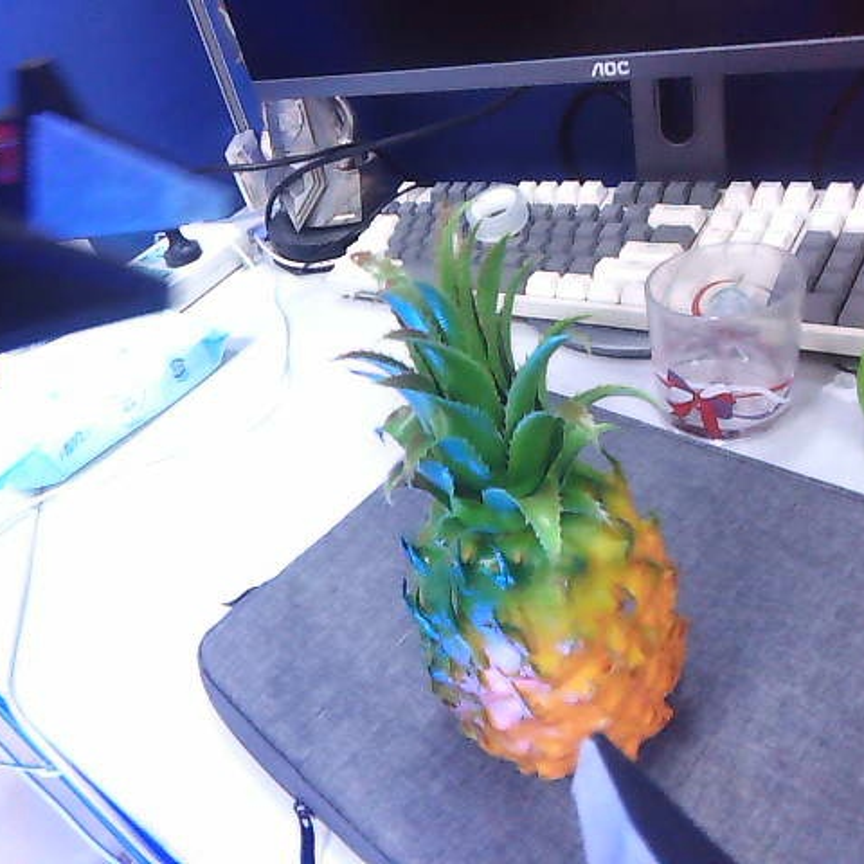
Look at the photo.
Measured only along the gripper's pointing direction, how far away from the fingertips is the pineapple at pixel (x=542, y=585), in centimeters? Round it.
14 cm ahead.

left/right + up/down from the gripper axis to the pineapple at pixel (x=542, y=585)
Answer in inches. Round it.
The gripper should go 3 in to the right and 4 in down.

